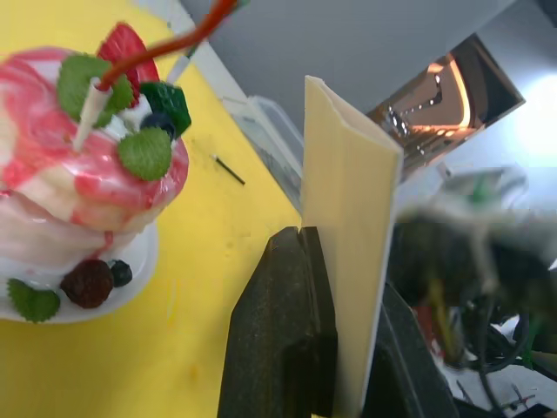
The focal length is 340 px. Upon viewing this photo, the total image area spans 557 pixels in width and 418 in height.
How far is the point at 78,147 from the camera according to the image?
12.0 centimetres

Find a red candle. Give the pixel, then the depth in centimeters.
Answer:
[157,47], 8.2 centimeters

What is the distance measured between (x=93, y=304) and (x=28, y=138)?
7.6cm

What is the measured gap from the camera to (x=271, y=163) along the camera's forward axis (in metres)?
0.506

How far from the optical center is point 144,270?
19.1cm

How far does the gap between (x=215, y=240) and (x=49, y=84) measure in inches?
7.07

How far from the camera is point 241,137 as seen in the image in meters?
0.482

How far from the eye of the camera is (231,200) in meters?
0.347

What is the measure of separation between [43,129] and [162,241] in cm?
12.7

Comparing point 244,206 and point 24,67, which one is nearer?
point 24,67

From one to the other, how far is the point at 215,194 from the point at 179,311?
140 mm

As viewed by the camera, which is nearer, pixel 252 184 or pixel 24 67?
pixel 24 67

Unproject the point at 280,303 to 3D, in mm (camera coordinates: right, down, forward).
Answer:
(0, 16, 62)

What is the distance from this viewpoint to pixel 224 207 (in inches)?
12.95

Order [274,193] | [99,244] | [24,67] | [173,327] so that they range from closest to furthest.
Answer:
[24,67], [99,244], [173,327], [274,193]

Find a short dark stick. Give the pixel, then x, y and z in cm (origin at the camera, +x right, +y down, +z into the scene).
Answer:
[230, 170], at (-5.3, -4.8, 38.0)

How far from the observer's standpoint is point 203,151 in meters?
0.361

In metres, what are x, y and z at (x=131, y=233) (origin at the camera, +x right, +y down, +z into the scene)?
(-0.070, 0.009, 0.164)

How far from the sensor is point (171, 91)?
6.03 inches
